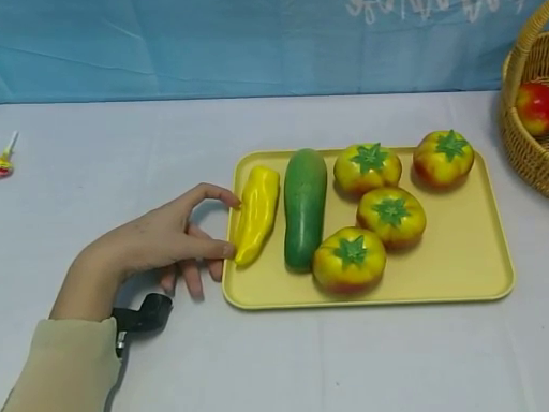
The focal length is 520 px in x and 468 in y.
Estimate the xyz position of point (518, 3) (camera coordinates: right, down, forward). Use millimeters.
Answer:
(288, -266, 566)

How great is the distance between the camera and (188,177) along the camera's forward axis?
2.127ft

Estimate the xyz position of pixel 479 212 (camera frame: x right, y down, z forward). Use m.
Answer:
(0.234, 0.009, 0.571)

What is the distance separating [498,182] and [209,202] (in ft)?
1.122

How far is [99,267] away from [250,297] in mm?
147

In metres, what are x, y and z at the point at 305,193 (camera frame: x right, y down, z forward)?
(0.034, -0.016, 0.566)

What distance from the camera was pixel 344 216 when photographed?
1.978 ft

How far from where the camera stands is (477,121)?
0.644 meters

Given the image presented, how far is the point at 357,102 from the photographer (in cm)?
72.7

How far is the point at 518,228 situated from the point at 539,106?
0.167 metres

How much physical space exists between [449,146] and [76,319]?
0.411m

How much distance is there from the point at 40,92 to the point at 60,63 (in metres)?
0.060

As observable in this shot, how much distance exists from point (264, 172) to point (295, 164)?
0.122ft

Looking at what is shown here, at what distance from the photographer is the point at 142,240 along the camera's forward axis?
1.690ft

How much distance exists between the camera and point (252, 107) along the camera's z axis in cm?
74.7

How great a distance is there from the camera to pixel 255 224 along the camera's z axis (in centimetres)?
56.7

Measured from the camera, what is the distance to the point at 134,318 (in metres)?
0.520

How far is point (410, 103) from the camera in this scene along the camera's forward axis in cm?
70.0
